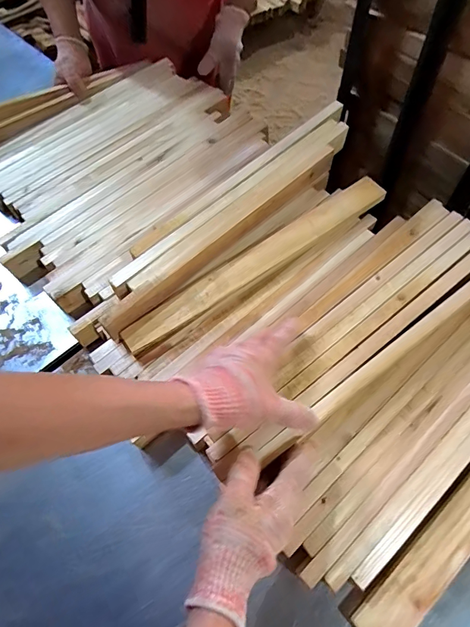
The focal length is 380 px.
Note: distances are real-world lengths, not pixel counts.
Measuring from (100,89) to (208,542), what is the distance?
0.936m

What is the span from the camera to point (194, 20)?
3.068ft

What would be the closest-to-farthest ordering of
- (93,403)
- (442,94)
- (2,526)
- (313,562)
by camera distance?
(93,403)
(313,562)
(2,526)
(442,94)

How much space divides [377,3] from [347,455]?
0.994 m

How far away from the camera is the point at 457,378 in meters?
0.519

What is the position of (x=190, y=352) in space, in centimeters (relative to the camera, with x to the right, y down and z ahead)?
(-6.6, 5.7, 56.0)

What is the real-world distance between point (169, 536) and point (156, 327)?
27.8 cm

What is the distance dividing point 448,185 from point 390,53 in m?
0.375

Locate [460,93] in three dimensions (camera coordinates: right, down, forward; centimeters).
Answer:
(51.4, -50.2, 87.1)

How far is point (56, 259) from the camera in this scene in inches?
25.33

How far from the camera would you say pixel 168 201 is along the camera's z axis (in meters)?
0.692

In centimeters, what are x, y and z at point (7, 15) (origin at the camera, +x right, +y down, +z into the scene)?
(-96.1, -125.9, 161.0)

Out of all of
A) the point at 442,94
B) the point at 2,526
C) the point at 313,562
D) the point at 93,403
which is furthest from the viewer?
the point at 442,94

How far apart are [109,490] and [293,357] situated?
1.014 ft

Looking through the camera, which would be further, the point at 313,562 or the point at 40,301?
the point at 40,301

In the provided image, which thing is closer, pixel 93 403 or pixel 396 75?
pixel 93 403

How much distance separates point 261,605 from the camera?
44.8 cm

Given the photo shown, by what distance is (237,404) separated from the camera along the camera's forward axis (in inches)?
15.40

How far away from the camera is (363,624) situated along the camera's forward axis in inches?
16.81

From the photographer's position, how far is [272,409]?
0.405 metres

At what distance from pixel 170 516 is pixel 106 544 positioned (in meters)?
0.087

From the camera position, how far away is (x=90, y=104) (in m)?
0.829

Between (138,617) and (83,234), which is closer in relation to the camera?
(138,617)
